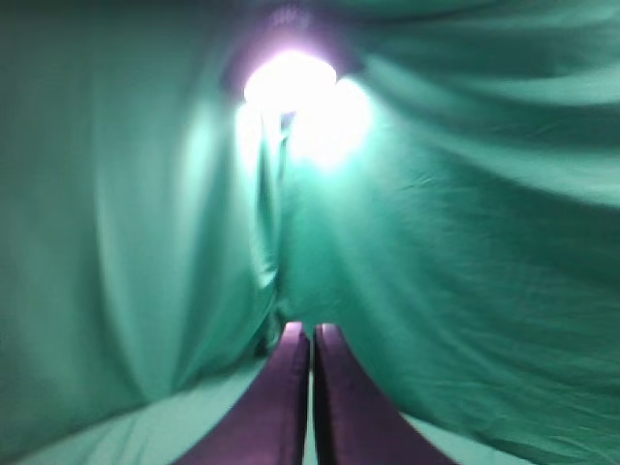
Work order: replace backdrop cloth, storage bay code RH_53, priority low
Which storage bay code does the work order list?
RH_53
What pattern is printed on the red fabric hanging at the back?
The hanging fabric is green rather than red, and it has no printed pattern.
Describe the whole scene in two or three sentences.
Draped, wrinkled cloth surrounds an otherwise empty space. A very bright light shines near the top, washing out part of the view. Two dark gripper fingers reach up from the bottom edge, with their tips close together.
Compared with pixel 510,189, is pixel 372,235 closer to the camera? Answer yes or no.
No.
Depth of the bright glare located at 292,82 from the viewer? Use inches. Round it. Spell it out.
Thirty-six inches.
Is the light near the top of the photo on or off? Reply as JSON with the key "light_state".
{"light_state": "on"}
